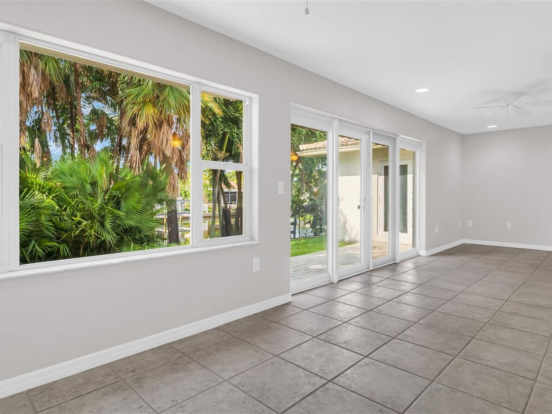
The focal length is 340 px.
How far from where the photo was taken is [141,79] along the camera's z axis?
2.68 m

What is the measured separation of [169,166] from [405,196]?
465 centimetres

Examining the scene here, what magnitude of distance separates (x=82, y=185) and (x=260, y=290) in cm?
185

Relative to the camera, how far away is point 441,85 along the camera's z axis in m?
4.45

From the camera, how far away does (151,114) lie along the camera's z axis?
275 cm

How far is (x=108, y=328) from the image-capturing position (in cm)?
232

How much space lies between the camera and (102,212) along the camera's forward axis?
8.20 ft

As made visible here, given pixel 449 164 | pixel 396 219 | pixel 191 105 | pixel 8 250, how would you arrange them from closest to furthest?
pixel 8 250 < pixel 191 105 < pixel 396 219 < pixel 449 164

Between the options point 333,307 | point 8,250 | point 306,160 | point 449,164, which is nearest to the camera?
point 8,250

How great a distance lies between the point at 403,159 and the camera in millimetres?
6258

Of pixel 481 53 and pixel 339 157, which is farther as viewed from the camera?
pixel 339 157

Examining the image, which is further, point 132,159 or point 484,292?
point 484,292

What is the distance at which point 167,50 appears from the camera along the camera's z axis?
2.63m

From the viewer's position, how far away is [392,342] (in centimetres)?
270

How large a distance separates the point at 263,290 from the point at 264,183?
41.7 inches

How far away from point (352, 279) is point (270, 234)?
1767mm

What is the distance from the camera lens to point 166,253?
8.79ft

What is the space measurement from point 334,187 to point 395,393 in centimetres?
271

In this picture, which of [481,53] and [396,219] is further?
[396,219]

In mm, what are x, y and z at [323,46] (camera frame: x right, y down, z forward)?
(442, -1507, 3241)

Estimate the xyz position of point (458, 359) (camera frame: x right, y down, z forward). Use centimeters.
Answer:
(126, 106, 243)

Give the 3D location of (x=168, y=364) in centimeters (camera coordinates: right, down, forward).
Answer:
(-73, 107, 230)

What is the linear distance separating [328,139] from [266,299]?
84.8 inches
